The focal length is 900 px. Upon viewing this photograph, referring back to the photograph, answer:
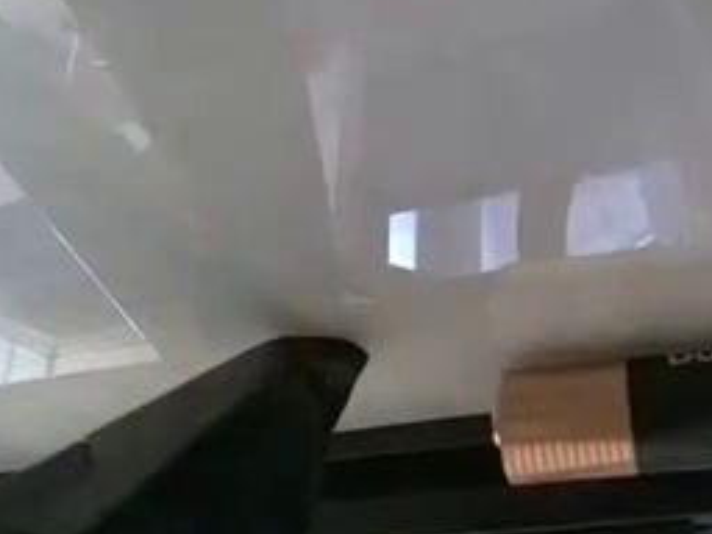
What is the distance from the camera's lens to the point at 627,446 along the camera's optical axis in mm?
98

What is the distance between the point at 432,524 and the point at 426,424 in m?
0.01

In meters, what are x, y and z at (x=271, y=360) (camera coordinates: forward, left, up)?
(0.095, 0.008, -0.009)

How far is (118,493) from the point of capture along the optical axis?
0.07 metres

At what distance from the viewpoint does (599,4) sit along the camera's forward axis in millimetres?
54

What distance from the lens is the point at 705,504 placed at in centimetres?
10.3

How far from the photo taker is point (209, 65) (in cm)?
6.3

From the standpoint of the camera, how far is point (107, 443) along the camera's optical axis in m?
0.08

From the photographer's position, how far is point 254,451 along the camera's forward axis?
0.290 feet

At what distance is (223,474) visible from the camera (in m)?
0.08

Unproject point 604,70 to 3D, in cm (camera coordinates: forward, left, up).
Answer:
(5.8, -1.7, 1.3)

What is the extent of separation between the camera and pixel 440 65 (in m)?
0.06

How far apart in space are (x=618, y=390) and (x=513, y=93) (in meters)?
0.05

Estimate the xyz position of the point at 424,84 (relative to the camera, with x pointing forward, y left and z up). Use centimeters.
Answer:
(6.1, -0.5, 1.2)

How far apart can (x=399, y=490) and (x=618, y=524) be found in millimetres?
31
